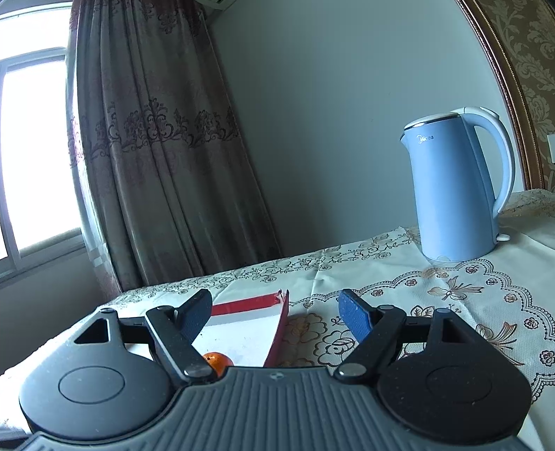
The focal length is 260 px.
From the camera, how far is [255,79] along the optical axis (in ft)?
3.974

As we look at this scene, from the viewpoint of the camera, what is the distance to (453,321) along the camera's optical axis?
2.88 inches

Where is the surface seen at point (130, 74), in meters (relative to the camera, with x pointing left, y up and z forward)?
(0.646, 0.671, 0.890)

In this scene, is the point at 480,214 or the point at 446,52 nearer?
the point at 480,214

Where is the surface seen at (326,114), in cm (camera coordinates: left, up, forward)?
(-21.0, 48.1, 105.2)

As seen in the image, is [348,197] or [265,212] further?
[265,212]

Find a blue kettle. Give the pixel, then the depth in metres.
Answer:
(457, 186), 0.323 metres

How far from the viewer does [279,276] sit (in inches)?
21.48

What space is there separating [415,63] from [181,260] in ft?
3.890

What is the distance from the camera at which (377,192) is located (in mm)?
1019

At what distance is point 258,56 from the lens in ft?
3.802

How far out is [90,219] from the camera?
80.7 cm

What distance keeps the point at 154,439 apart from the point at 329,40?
124.0 cm

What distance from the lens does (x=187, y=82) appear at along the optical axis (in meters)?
1.185

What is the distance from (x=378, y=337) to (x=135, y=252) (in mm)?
954

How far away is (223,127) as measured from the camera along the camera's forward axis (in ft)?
4.351

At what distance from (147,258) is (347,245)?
0.697 m

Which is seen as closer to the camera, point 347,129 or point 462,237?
point 462,237
